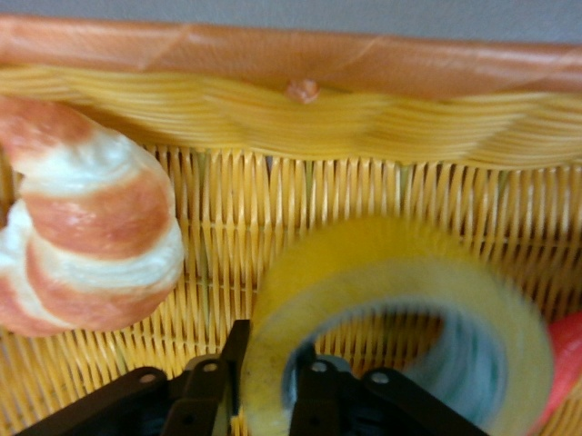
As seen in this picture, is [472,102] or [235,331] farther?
[235,331]

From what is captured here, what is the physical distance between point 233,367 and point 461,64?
0.394 feet

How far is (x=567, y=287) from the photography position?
0.165m

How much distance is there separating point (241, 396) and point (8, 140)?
11.3cm

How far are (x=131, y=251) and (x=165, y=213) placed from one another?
1.7 centimetres

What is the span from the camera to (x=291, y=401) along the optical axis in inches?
5.05

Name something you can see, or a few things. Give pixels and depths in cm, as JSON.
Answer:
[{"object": "tape", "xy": [400, 299], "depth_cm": 11.6}]

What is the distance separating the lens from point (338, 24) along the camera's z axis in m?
0.135

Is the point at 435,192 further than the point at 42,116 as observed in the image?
Yes

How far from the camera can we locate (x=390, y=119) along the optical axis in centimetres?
10.7

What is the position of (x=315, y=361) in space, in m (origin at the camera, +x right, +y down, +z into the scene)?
(0.007, 0.049, 0.124)

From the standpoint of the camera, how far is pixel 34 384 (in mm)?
180

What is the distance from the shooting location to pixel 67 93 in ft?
0.335

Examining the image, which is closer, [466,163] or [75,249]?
[75,249]

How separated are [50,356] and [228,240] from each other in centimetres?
11.8

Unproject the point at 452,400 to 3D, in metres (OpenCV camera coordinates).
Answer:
(0.066, 0.074, 0.146)

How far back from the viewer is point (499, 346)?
0.410ft

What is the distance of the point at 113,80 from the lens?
0.304 ft
